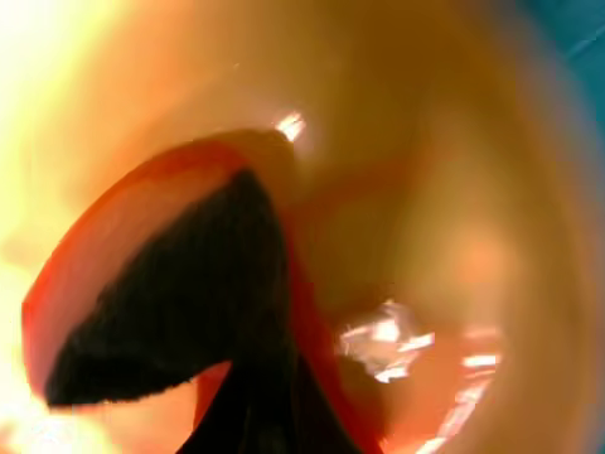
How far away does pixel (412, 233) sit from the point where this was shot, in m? Relative to the camera, pixel (412, 233) sits at a depth of 0.089 m.
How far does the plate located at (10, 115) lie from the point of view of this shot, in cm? From the viewpoint of this photo, the plate located at (10, 115) is 8.7 cm away.
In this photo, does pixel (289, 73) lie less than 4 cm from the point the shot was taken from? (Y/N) N
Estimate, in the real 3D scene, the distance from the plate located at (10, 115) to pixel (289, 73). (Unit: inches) The distance of the plate located at (10, 115) from pixel (289, 73) is about 2.5 in.
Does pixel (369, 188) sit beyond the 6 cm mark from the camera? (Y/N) Y
